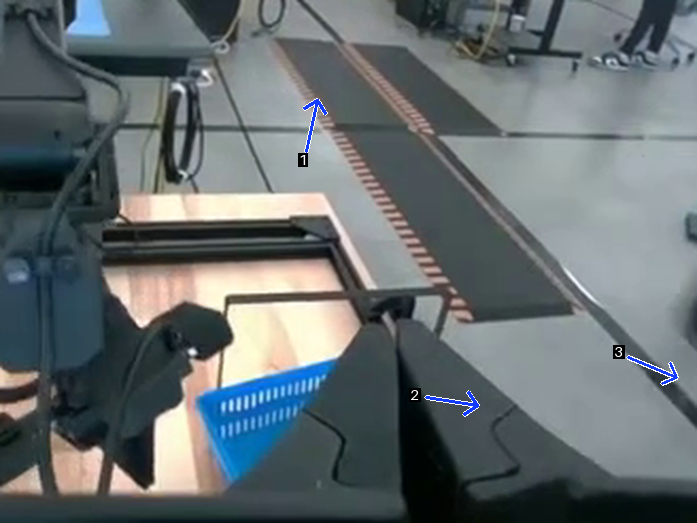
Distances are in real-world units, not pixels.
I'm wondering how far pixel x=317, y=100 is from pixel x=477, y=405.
~391 centimetres
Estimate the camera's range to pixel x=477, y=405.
~8 centimetres
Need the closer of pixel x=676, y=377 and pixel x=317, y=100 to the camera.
Pixel x=676, y=377
